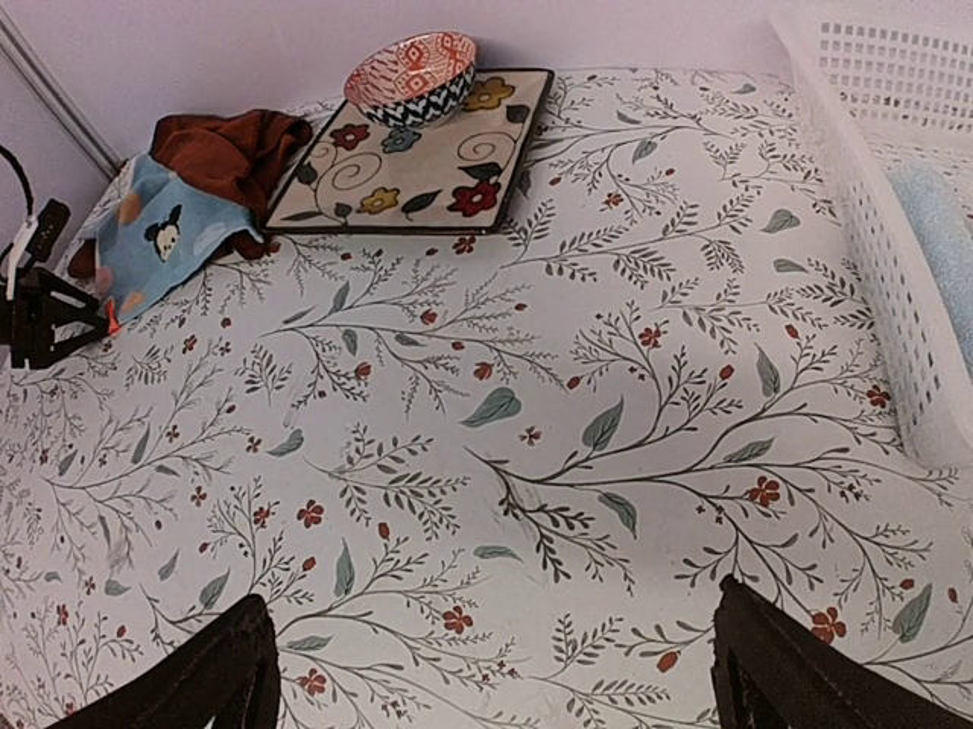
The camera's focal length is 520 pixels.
The horizontal and vertical correction to target the white plastic basket at (884, 82) is 31 centimetres right and 16 centimetres up.
The side-to-side move that centers the gripper on the light blue towel at (928, 198) is 24 centimetres right.
The approach-axis offset between the TCP and the white plastic basket at (884, 82) is 28 centimetres.
Along the gripper's pointing direction, the light blue towel at (928, 198) lies ahead of the fingertips by 16 centimetres.
